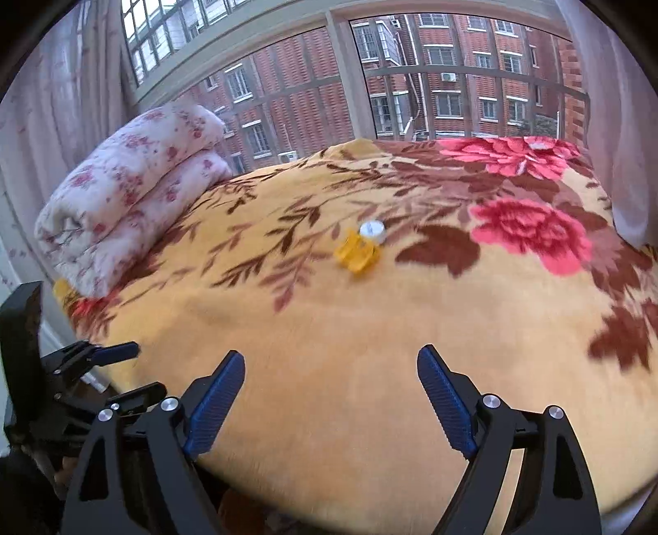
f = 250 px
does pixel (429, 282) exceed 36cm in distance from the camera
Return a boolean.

False

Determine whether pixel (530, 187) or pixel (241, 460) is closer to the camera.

Pixel (241, 460)

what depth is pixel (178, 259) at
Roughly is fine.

42cm

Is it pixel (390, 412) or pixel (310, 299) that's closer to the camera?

Pixel (390, 412)

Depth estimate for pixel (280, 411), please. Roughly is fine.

16cm

